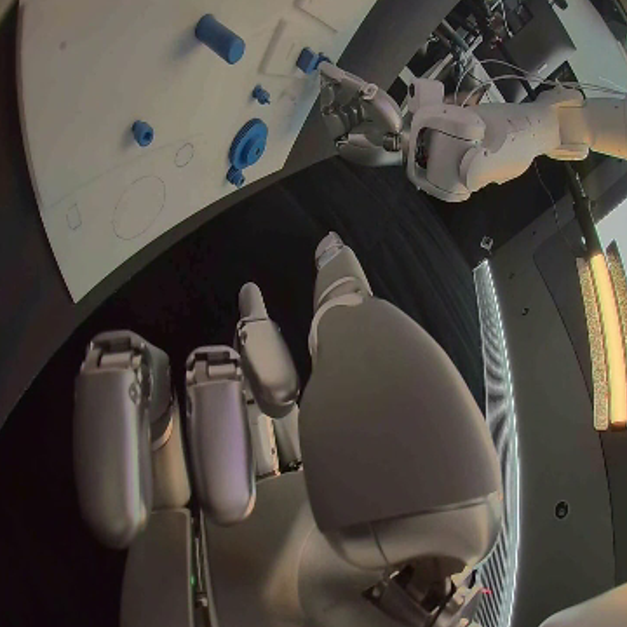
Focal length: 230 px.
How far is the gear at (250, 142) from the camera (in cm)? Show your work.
Physical size ≈ 7.7 cm
Edges: (227, 178), (263, 123)
Size in pixels = √((263 − 227)² + (178 − 123)²) = 66 px
Distance = focal length × physical size / size in pixels = 230 × 7.7 / 66 = 26.8 cm
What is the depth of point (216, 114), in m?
0.18
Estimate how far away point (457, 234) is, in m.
2.31
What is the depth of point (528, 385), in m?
1.14
